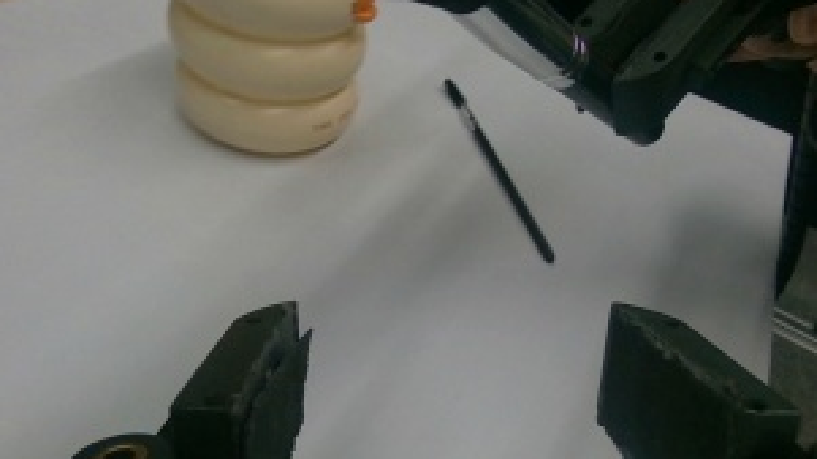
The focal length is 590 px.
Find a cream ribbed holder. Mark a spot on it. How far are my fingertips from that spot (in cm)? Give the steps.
Where the fingertips would meet: pixel (452, 348), depth: about 11.4 cm
Cream ribbed holder: pixel (267, 39), depth: about 27.5 cm
Ahead = object depth - fingertip depth = 27.5 - 11.4 = 16.1 cm
Right of the fingertips: about -7.3 cm
Down from the fingertips: about -13.4 cm
Straight-line distance = sqrt(ahead^2 + right^2 + down^2) = sqrt(16.1^2 + (-7.3)^2 + (-13.4)^2) = 22.2 cm
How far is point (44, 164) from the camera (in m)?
0.284
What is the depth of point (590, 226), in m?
0.343
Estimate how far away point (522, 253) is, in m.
0.316
